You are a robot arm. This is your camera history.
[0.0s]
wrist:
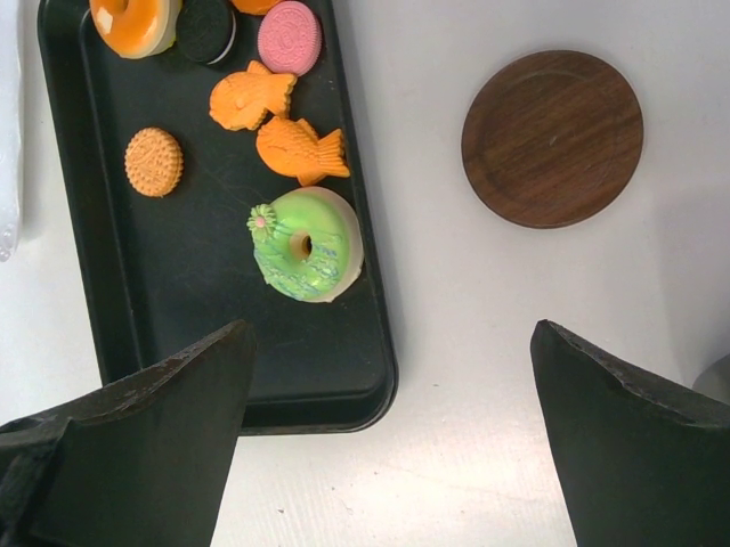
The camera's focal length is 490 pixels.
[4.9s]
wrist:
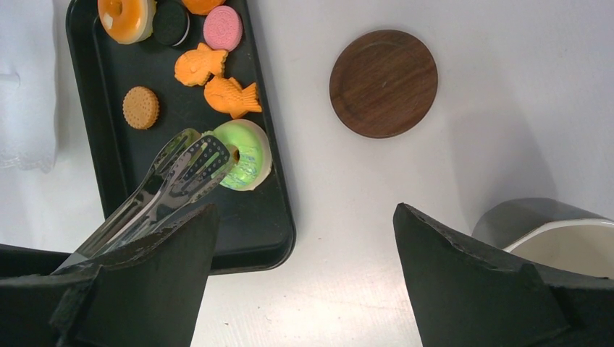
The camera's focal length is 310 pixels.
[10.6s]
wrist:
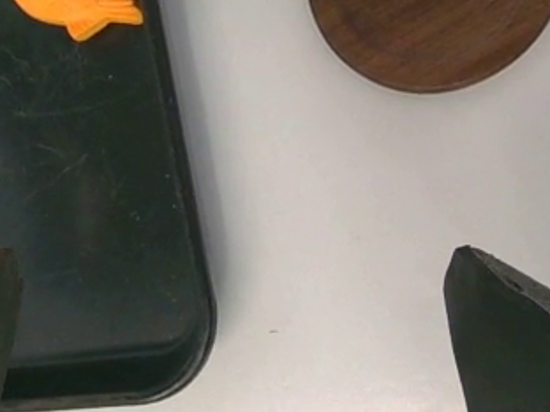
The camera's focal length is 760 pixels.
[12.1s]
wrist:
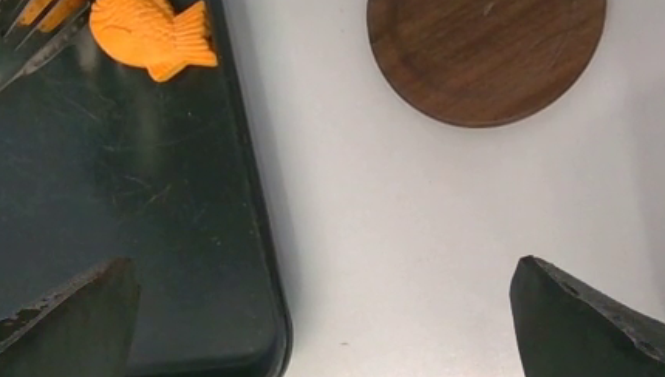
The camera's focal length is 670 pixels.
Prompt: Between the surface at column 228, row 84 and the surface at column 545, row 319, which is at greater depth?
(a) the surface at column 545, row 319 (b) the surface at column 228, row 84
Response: b

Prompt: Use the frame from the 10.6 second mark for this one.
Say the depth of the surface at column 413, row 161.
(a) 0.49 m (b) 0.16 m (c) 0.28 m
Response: c

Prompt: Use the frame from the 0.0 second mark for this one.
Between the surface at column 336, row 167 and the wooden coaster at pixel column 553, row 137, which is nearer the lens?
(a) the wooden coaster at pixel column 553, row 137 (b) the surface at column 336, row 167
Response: a

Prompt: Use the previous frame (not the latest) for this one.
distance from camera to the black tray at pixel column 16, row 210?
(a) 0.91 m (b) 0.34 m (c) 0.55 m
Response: b

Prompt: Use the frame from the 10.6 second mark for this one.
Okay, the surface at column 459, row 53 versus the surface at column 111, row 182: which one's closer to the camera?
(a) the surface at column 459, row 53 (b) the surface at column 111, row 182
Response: a

